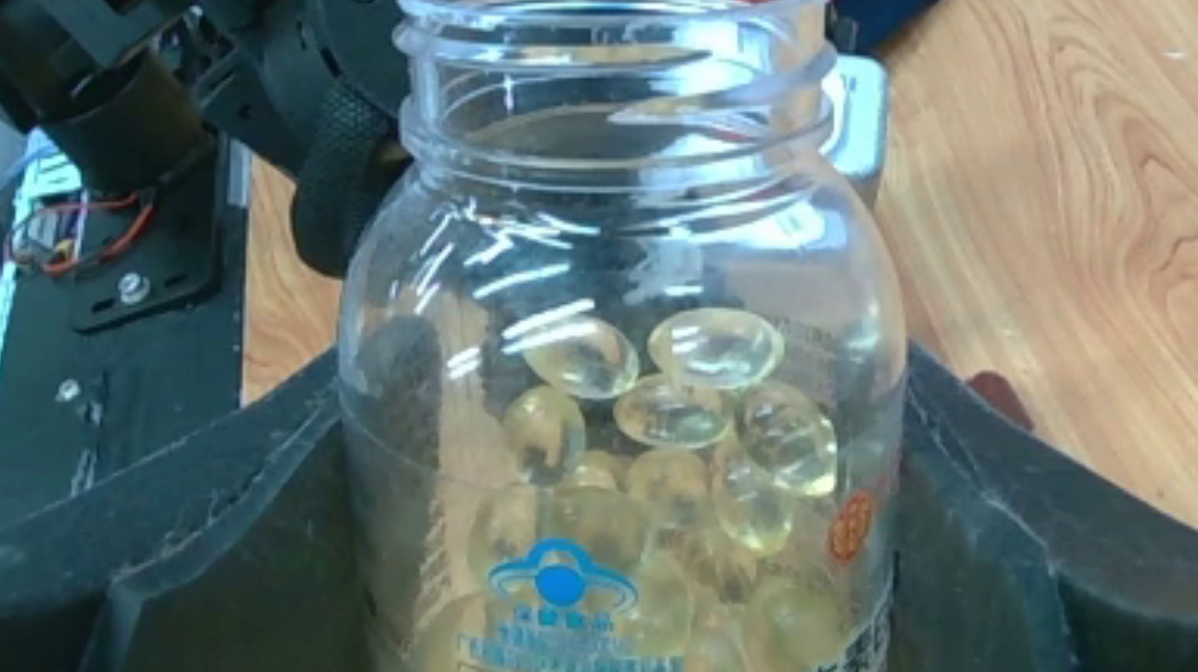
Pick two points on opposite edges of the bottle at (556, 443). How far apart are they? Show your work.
Physical size: about 4.5 cm
Edge pixels: (350, 443), (897, 443)
Apparent size = 897 - 350 = 547 px
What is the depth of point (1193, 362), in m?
0.41
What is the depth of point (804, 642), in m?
0.09
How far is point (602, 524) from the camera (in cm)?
8.6
